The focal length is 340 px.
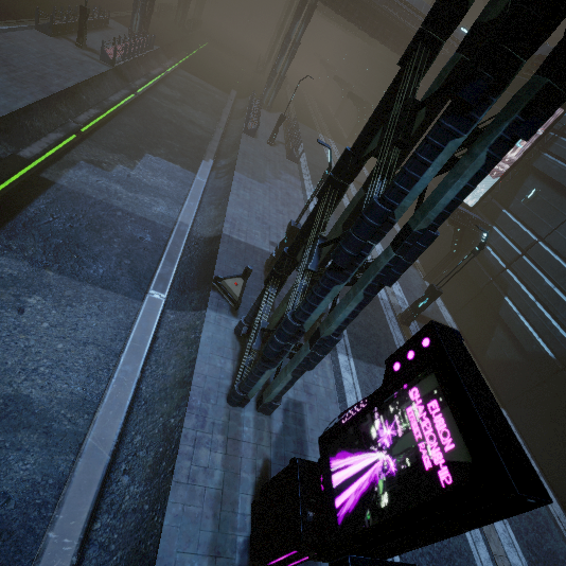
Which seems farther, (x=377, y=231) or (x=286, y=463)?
(x=286, y=463)

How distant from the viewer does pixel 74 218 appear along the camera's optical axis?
13196mm

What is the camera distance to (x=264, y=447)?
8.90 m

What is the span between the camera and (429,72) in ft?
112

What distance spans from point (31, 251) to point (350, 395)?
12.0 metres

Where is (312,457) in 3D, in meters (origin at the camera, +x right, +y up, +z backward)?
(0.80, -4.92, -9.39)

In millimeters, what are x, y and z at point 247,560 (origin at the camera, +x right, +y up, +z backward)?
(-757, -5835, -6876)

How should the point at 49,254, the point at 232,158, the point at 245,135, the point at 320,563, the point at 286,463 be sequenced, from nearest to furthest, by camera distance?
the point at 320,563 → the point at 286,463 → the point at 49,254 → the point at 232,158 → the point at 245,135

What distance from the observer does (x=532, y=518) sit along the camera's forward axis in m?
11.8

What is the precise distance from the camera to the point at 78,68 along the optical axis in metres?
21.3

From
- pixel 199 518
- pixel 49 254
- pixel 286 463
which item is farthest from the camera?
pixel 49 254

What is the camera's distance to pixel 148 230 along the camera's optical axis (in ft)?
48.9

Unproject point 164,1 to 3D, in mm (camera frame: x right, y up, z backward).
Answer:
(-20752, 48886, -60182)

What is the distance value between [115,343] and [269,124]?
29279 millimetres

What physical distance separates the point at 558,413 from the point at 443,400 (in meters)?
14.1

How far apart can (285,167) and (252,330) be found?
19.6 meters

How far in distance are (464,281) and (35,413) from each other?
71.8 ft

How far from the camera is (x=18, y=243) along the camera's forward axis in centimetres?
1110

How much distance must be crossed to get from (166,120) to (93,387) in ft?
72.4

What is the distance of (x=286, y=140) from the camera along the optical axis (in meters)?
31.2

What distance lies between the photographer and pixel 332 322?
24.2 ft

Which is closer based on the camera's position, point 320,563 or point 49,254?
point 320,563
